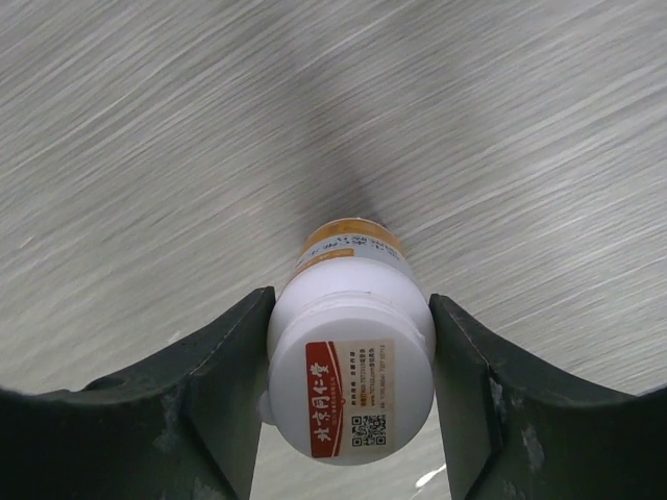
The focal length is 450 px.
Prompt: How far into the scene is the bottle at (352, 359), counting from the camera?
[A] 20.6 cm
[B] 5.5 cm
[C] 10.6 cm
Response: C

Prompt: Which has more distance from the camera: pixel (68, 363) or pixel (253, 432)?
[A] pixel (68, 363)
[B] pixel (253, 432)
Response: A

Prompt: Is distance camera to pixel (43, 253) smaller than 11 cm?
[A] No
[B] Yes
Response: A

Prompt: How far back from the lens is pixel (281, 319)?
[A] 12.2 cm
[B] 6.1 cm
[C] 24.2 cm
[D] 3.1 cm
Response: A

